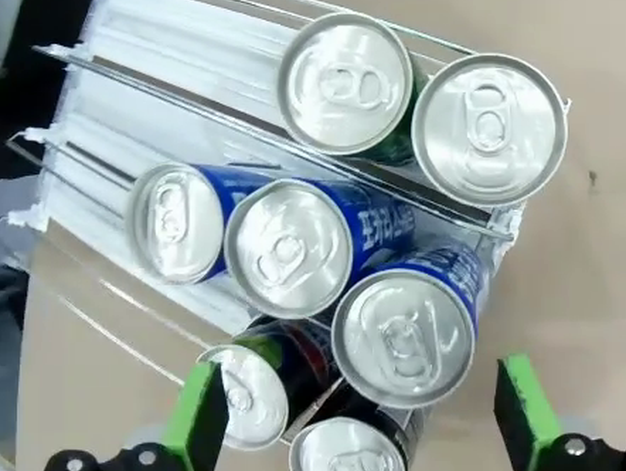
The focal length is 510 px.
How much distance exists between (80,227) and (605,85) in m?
0.410

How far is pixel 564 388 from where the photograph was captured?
0.289 meters

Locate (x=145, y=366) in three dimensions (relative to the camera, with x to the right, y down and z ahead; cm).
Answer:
(-14.1, 11.0, 40.3)

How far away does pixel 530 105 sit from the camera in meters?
0.154

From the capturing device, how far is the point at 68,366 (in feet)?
1.448

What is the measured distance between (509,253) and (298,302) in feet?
0.537

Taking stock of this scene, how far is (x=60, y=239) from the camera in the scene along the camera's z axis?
425 mm

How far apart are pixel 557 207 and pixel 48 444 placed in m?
0.535

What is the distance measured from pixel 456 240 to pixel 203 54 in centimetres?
22.0

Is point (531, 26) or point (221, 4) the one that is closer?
point (531, 26)

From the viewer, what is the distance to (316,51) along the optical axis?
180 millimetres

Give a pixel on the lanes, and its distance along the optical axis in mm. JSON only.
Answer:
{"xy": [121, 23], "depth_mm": 374}

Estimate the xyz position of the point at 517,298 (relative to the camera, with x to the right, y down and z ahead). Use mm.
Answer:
(125, 40, 295)

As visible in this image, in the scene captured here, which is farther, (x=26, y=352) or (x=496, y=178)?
(x=26, y=352)

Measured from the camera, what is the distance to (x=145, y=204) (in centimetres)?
21.3

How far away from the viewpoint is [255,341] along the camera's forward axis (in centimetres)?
23.0

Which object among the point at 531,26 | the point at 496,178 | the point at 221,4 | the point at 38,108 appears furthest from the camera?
the point at 38,108

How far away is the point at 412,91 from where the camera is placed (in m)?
0.171
